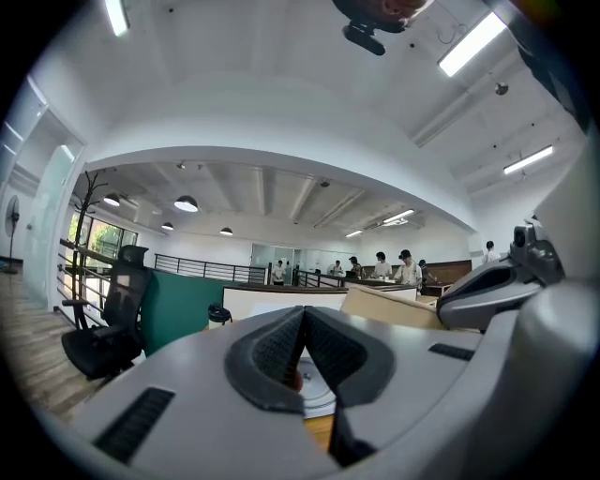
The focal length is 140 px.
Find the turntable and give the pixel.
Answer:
[318, 392]

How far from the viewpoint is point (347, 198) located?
12.894 feet

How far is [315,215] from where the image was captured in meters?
5.126

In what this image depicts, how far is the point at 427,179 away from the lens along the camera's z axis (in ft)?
5.702

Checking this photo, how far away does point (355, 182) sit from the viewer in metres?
1.453

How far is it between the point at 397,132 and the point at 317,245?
419.5 cm

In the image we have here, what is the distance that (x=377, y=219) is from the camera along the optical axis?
450.6 cm

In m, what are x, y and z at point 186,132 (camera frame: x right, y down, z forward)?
(-1.167, -1.090, 0.993)

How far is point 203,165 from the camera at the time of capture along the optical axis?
270.4cm

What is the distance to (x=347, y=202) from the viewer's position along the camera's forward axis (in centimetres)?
400.8

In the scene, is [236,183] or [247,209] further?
[247,209]

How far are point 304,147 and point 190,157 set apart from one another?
1.174m

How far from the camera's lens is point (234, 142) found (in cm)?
107.9

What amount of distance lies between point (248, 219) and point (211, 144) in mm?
4185

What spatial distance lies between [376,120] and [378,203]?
2654 mm

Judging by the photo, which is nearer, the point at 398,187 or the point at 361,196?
the point at 398,187

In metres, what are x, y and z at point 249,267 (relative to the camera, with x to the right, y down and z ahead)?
(-1.832, 1.005, 4.857)
